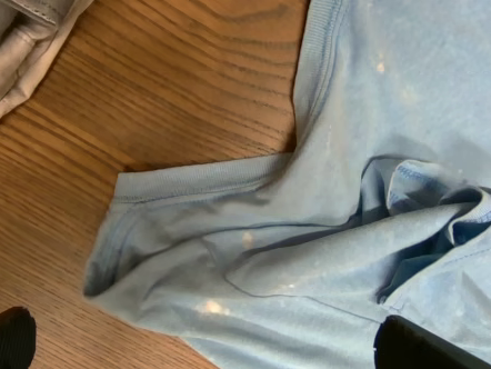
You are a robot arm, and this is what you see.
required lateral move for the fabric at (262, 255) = right
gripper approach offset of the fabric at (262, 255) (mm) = 112
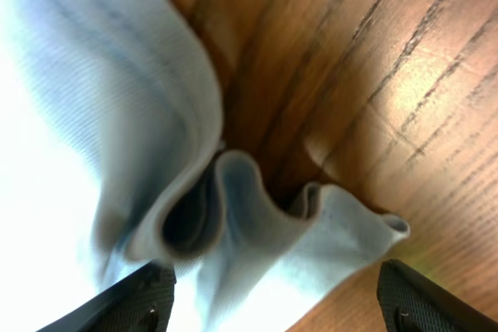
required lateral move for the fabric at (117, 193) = left
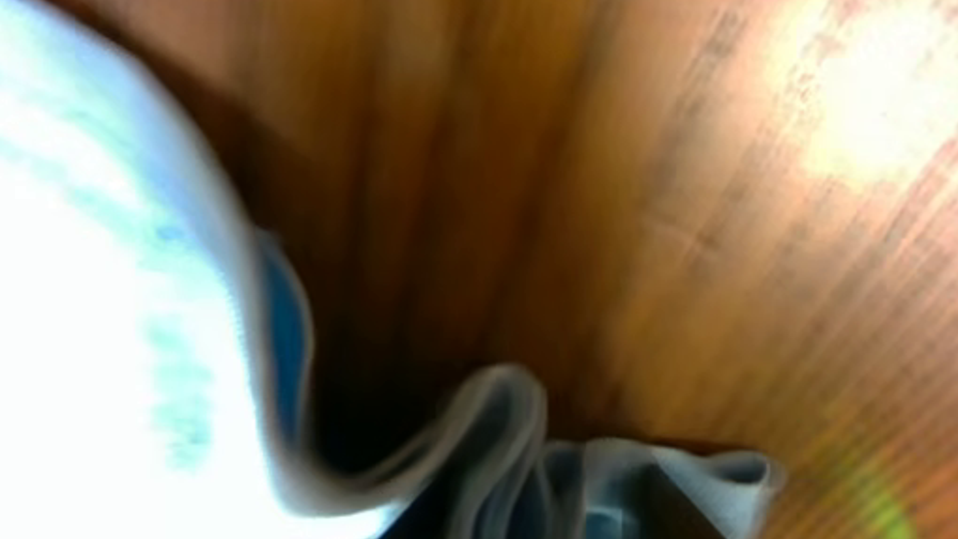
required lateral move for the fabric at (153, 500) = left
